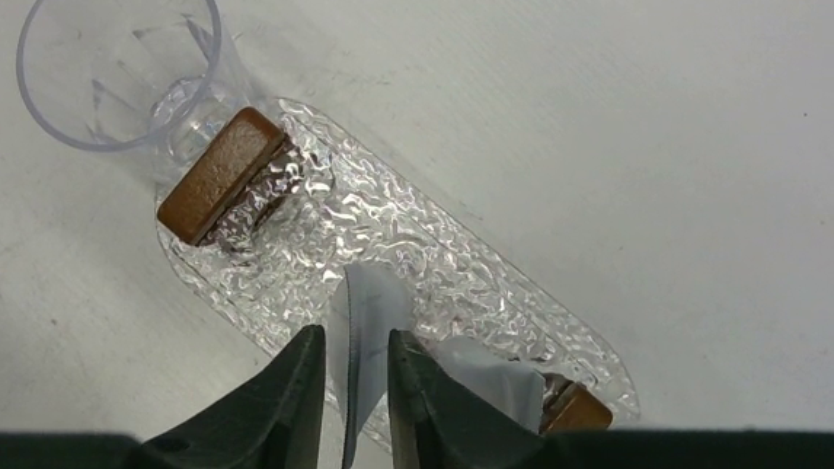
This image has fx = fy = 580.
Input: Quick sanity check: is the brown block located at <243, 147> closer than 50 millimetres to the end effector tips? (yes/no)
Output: no
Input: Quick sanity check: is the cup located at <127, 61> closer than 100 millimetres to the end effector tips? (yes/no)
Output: no
